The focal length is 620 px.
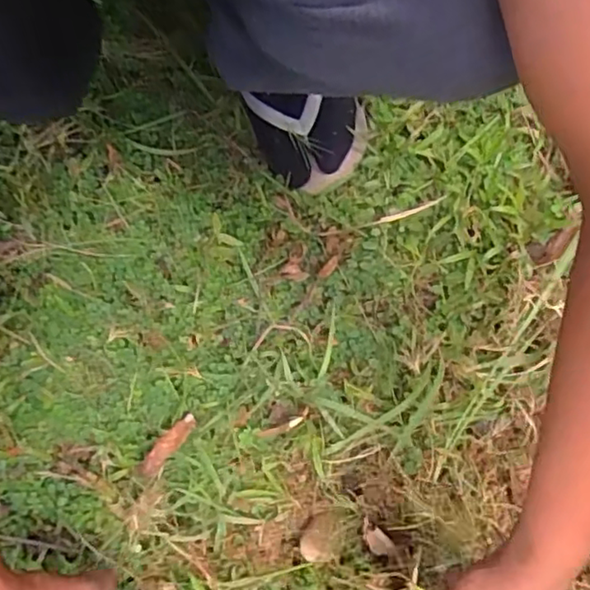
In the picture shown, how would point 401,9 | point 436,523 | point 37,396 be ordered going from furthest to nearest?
point 37,396
point 436,523
point 401,9

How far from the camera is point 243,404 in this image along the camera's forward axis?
1.715 ft

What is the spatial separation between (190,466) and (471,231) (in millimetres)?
315

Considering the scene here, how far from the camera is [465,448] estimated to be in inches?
19.90

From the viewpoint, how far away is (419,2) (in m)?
0.225

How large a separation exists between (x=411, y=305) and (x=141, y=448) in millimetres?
264

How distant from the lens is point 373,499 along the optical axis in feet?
1.604

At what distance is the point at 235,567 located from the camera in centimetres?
50.4

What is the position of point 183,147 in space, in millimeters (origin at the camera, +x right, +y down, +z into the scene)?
(-102, -135, 570)

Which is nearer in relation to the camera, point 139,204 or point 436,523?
point 436,523

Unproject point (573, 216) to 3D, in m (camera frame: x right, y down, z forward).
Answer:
(0.241, -0.068, 0.538)

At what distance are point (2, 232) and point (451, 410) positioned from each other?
419mm

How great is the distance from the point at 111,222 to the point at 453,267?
0.310 meters

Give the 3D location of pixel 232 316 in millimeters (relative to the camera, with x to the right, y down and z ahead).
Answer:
(-54, 19, 544)

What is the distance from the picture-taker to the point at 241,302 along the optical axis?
1.798ft

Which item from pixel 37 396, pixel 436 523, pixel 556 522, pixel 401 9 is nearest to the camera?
pixel 401 9

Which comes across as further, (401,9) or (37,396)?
(37,396)

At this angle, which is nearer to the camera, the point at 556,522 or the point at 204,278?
the point at 556,522

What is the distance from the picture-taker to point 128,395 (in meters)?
0.527

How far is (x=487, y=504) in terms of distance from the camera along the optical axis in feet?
1.590

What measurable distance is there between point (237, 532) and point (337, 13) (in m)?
0.412

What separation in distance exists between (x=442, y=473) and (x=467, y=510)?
0.111ft

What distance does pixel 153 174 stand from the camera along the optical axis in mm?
563
